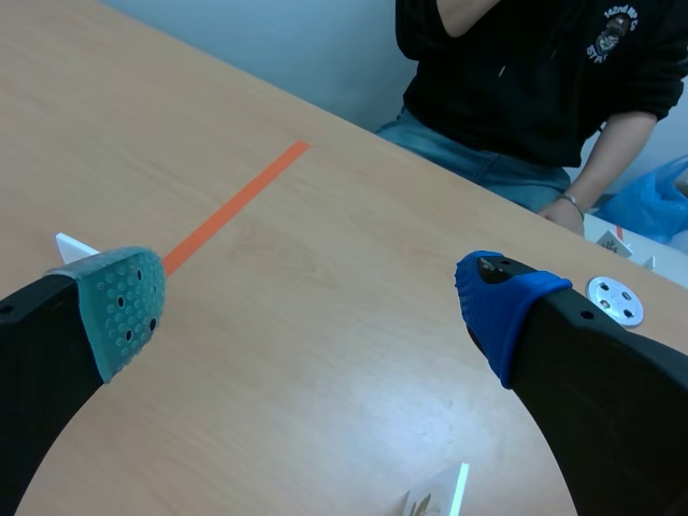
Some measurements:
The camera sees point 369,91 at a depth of 113.6 cm.
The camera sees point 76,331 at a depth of 9.1 cm.
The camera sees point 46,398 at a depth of 8.3 cm.
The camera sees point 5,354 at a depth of 7.3 cm.
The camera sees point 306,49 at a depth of 108.1 cm.
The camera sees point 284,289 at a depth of 45.1 cm.
